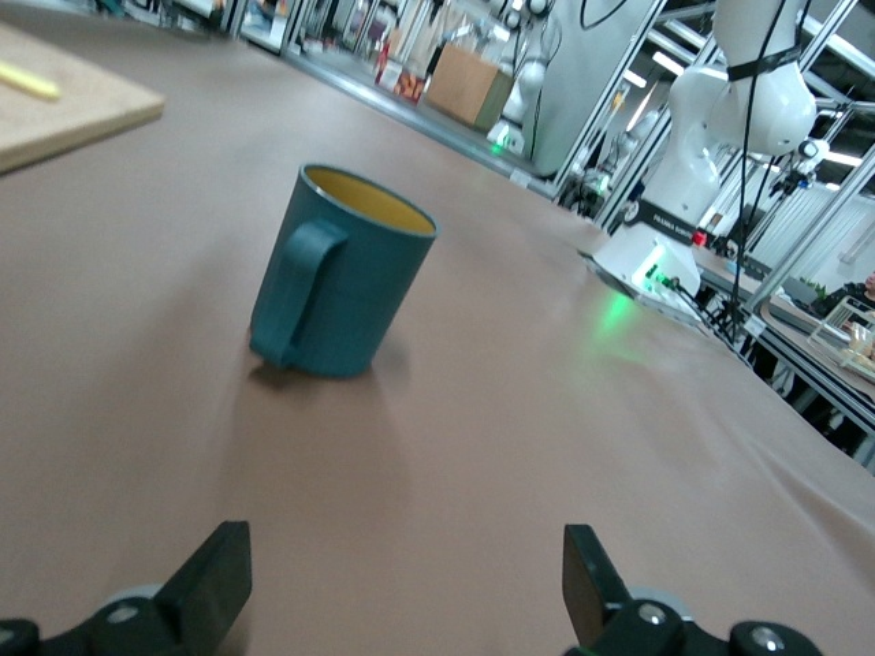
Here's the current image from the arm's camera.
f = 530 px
[request] If this photo were mirrored horizontally, on which side of the handle would the gripper appear, right or left? Return JSON.
[reply] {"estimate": "left"}
[request] To place a caption next to the handle inside the gap between the handle and the gripper, should it sit to the left or right of the handle? Return JSON.
[reply] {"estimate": "right"}
